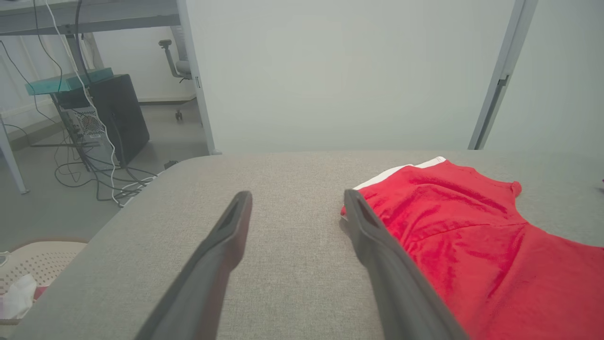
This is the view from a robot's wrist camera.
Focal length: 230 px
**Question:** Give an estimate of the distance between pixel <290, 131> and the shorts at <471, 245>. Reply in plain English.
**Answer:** Straight line: 664mm.

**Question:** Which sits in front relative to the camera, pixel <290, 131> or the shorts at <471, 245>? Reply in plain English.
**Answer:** The shorts at <471, 245> is nearer.

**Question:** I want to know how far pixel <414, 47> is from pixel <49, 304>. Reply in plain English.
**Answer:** The distance is about 942mm.

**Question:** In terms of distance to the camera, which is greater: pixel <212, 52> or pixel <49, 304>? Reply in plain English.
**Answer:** That would be pixel <212, 52>.

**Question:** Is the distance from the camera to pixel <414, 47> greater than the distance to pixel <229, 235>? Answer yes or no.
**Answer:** Yes

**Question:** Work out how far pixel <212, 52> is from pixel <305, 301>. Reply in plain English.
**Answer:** That's roughly 749mm.

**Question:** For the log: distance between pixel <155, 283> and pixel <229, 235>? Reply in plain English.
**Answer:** About 247mm apart.

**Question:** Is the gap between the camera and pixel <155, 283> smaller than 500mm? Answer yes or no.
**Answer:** Yes

